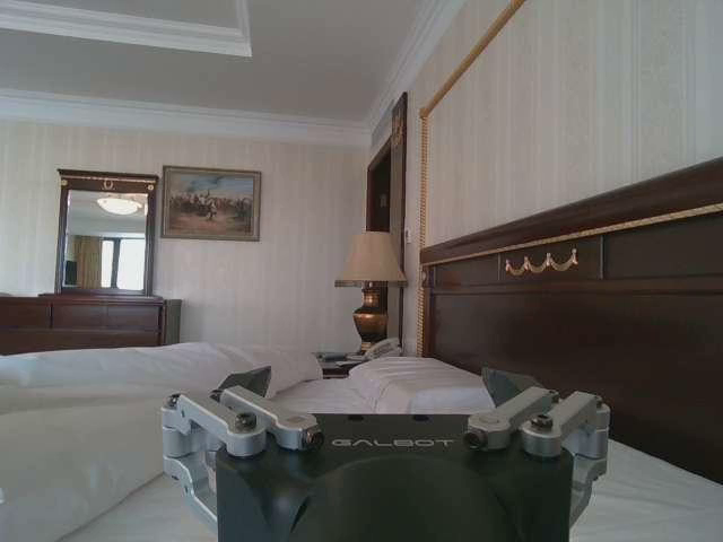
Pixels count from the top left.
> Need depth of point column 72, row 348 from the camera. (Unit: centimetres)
That's 302.2 centimetres.
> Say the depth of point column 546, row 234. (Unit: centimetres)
Estimated at 119.7 centimetres.
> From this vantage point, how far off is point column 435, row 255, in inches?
I'd say 78.8 inches.
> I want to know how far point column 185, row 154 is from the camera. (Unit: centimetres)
Approximately 365.8 centimetres.
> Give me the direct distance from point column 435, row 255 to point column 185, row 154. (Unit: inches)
About 102.1 inches, straight-line.
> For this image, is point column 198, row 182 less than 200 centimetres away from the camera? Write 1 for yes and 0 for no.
0
